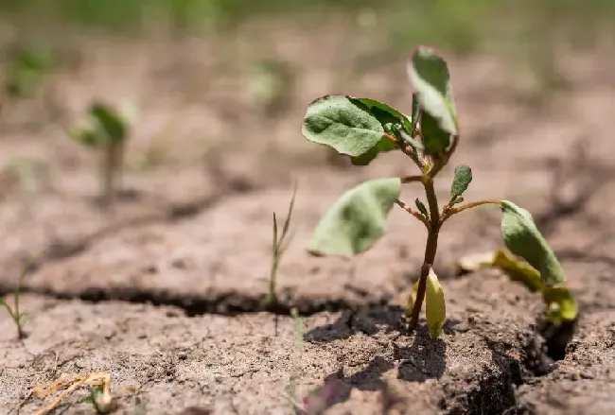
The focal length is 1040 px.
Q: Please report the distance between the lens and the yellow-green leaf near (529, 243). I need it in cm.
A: 28.6 cm.
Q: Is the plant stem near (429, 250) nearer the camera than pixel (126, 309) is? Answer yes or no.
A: Yes.
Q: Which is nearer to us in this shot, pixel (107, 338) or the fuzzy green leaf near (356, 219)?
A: The fuzzy green leaf near (356, 219).
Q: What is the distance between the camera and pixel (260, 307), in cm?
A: 36.4 cm.
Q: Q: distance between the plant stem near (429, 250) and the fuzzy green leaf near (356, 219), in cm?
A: 4.1 cm.
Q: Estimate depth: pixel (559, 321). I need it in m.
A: 0.341 m.
